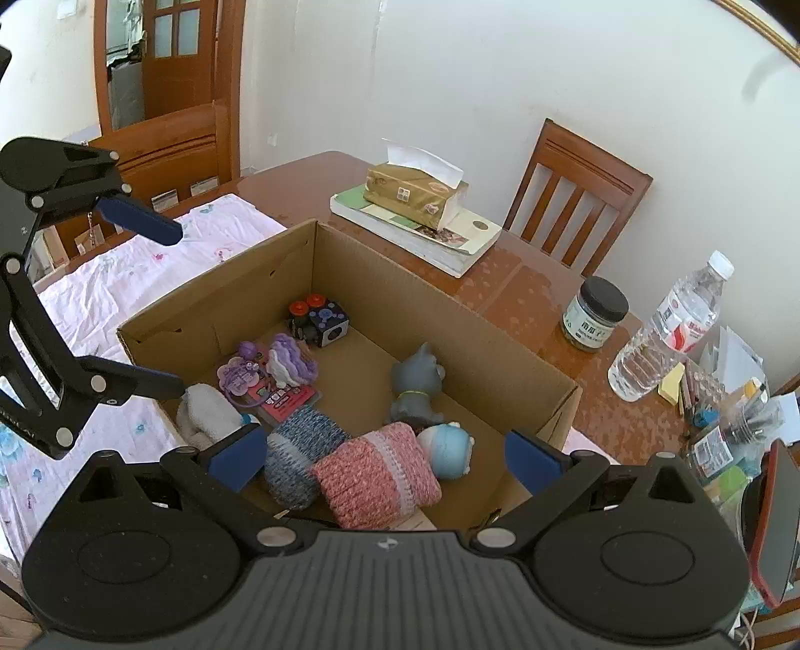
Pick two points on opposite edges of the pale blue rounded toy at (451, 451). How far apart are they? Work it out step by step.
Actual size ~ 4.5 cm
Edge pixels: (438, 424), (463, 475)
Size in the image = sqrt((463 - 438)**2 + (475 - 424)**2) = 57 px
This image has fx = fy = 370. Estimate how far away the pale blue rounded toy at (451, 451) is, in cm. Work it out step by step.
Distance from the camera = focal length * actual size / size in the image = 370 * 4.5 / 57 = 29.2 cm
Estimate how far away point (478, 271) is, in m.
0.515
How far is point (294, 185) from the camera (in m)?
0.592
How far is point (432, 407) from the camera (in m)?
0.349
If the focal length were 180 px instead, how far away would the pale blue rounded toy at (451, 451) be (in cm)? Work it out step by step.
Distance from the camera = focal length * actual size / size in the image = 180 * 4.5 / 57 = 14.2 cm
